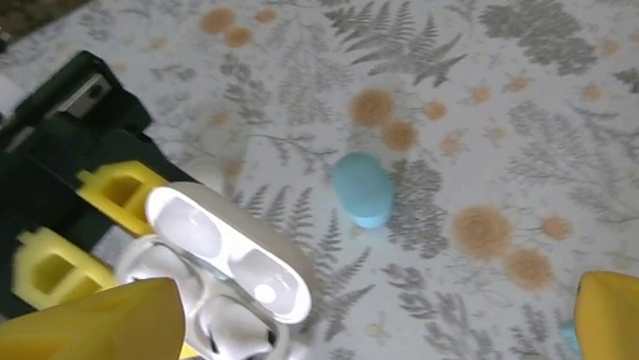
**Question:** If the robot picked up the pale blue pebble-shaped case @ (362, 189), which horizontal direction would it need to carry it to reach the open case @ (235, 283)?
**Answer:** left

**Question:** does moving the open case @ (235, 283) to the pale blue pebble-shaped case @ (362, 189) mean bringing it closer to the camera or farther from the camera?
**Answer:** farther

